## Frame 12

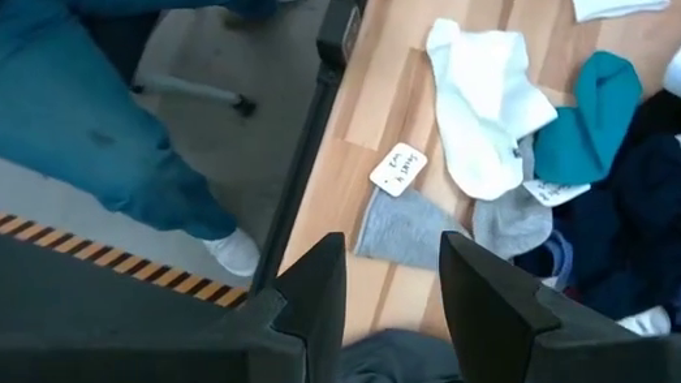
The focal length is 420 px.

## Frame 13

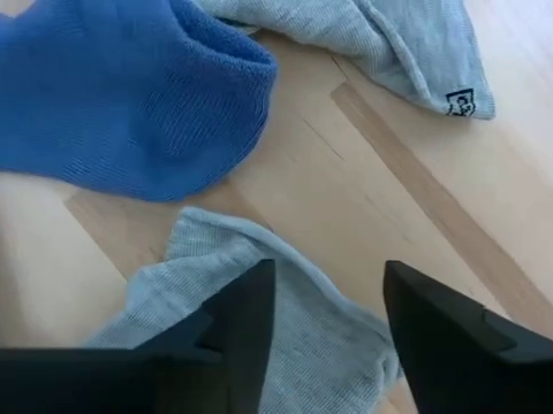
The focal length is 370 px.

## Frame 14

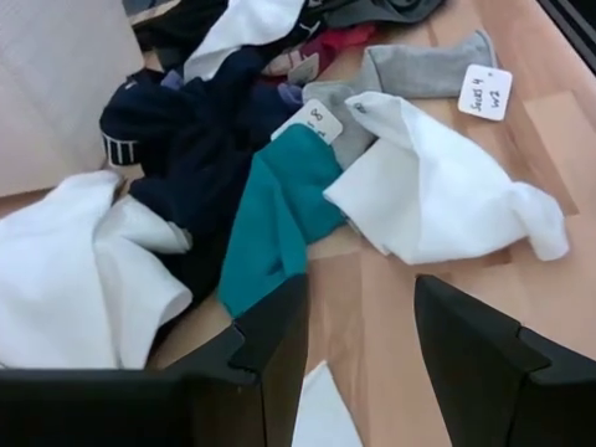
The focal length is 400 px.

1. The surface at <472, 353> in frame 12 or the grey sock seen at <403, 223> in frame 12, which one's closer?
the surface at <472, 353> in frame 12
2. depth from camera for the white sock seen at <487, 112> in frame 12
14.0 inches
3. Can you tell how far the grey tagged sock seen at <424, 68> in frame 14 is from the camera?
12.8 inches
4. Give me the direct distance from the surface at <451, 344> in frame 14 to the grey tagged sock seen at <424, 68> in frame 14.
11.7 inches
